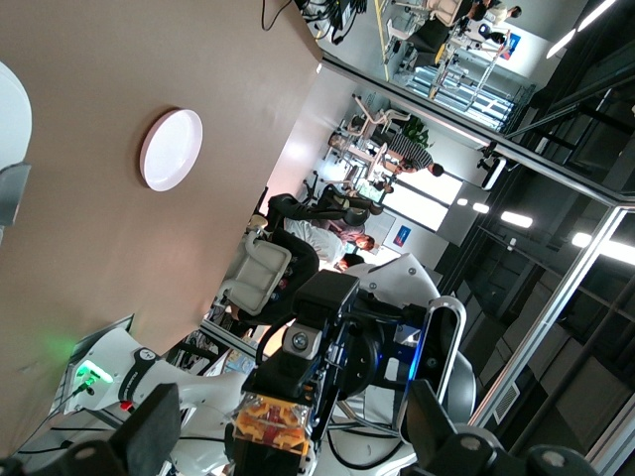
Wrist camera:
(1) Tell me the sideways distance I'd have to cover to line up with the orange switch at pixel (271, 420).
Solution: 0.4 inches left.
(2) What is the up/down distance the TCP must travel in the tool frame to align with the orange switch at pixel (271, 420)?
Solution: 0.6 inches down.
